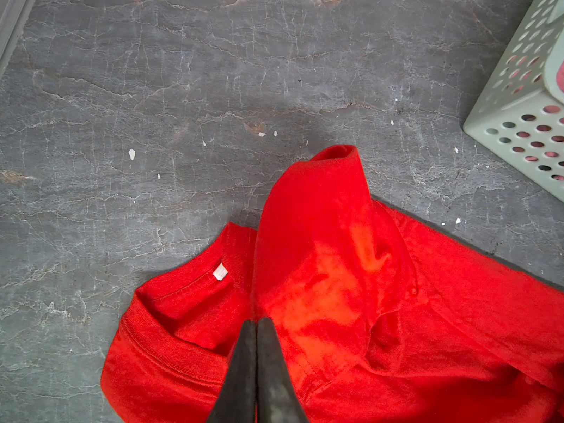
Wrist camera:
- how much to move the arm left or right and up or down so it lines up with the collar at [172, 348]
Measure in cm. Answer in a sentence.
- You'd go 7.3 centimetres left and 11.0 centimetres down.
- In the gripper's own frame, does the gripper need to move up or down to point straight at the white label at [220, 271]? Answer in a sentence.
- Move down.
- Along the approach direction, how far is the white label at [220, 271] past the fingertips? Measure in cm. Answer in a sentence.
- It's 10.5 centimetres.
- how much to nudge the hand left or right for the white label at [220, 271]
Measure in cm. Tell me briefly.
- Probably 3.3 centimetres left.
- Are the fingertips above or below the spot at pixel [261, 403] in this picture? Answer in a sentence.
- In the picture, the fingertips are above the spot at pixel [261, 403].
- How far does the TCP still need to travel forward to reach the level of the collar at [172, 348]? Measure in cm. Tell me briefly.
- 6.9 centimetres ahead.
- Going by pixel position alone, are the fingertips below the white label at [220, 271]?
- Yes.
